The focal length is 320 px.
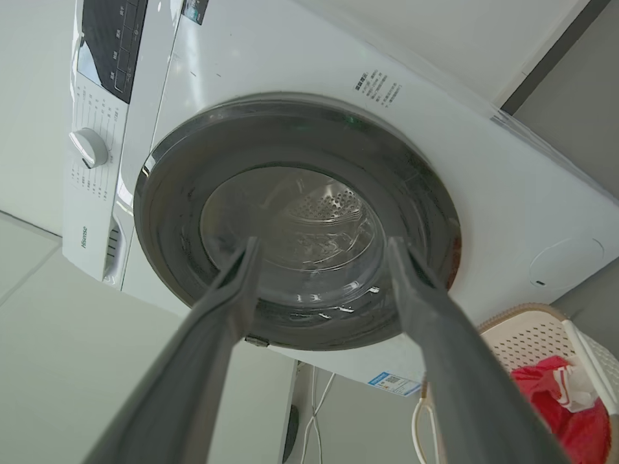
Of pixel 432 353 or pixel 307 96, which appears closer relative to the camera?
pixel 432 353

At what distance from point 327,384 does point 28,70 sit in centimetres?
150.1

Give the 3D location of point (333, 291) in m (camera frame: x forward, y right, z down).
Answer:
(0.618, 0.044, 0.115)

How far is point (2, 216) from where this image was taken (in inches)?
53.33

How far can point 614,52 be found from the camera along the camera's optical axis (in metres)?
0.649

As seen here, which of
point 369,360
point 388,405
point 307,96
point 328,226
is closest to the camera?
point 307,96

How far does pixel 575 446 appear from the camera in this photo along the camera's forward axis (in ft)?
1.259

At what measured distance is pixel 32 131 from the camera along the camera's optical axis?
112.2 centimetres

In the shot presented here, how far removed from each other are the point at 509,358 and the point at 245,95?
1.963ft

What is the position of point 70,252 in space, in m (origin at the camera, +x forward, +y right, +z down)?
(0.597, -0.445, 0.037)

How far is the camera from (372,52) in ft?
1.111

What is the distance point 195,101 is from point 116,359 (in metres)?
1.119

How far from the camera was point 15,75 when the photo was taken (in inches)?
39.42

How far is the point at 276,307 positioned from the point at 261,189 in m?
0.246

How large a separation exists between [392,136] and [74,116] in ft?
1.418

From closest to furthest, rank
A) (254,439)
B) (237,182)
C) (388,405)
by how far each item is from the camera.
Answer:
1. (237,182)
2. (388,405)
3. (254,439)

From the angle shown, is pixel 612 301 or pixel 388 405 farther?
pixel 388 405

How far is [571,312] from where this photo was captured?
52.8 centimetres

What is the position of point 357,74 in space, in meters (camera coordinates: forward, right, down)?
(0.353, 0.053, -0.178)

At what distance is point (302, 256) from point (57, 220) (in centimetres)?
131.0

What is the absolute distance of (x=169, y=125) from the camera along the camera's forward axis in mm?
419

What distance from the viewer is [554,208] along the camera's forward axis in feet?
1.410
